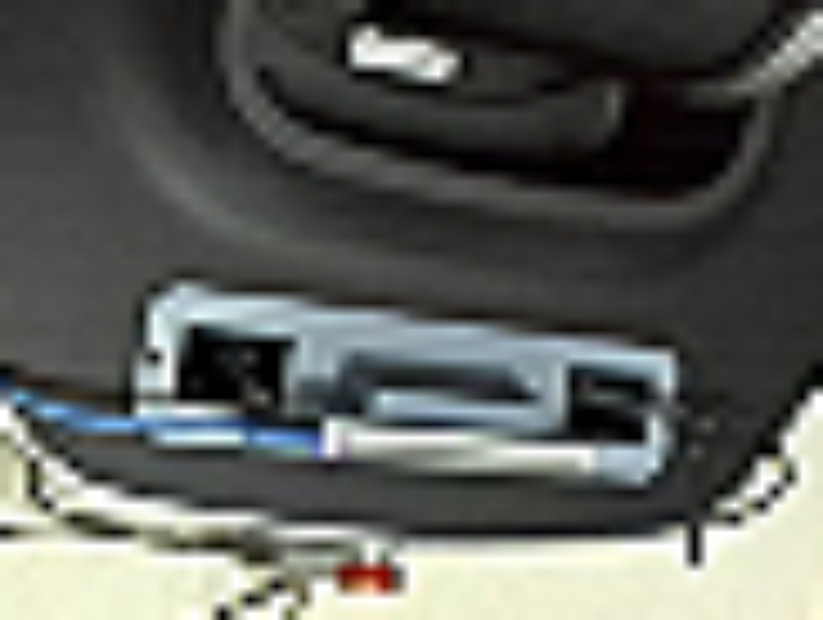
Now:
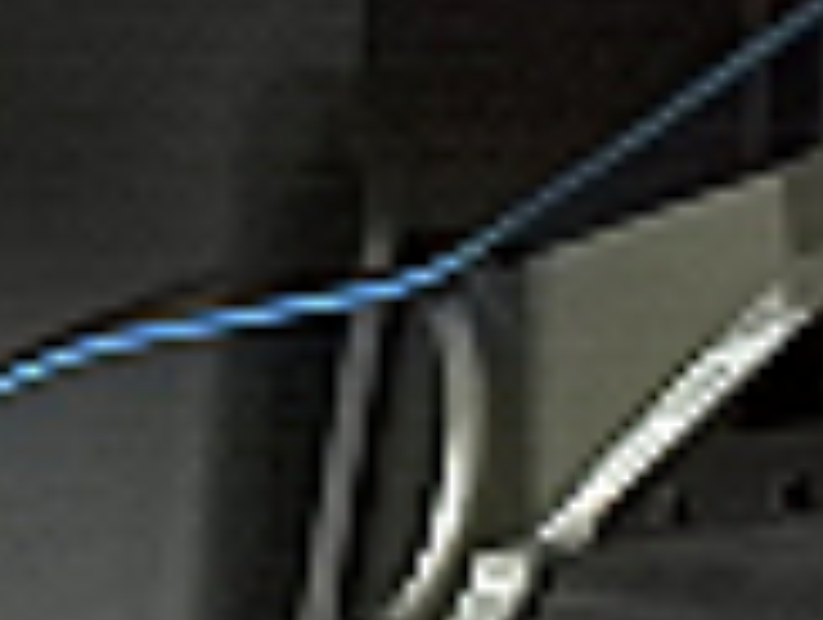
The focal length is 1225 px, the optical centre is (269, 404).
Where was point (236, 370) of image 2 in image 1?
out of view
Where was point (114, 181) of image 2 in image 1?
out of view
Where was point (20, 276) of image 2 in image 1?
out of view
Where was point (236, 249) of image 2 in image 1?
out of view
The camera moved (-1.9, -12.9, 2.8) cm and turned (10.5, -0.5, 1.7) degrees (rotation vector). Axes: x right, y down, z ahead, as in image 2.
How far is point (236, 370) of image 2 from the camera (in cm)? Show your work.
Match in image 1: out of view, so can't triangulate
Depth by eye ≈ 37.8 cm
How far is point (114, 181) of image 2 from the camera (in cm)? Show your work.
Match in image 1: out of view, so can't triangulate
Depth by eye ≈ 39.0 cm
